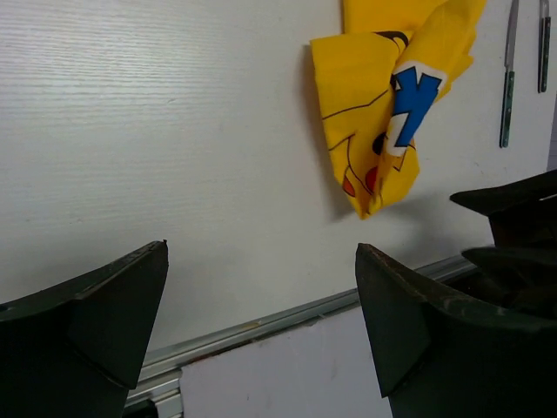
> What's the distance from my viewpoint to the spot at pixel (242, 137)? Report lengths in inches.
Its depth is about 12.9 in.
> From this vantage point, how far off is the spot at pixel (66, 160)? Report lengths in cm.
Roughly 26.0 cm.
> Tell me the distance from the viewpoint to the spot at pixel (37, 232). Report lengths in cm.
Somewhere near 25.9 cm.
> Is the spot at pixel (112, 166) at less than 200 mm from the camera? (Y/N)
N.
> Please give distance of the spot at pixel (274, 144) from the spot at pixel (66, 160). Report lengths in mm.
The distance is about 184 mm.
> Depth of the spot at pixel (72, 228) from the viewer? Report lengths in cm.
The depth is 27.0 cm.
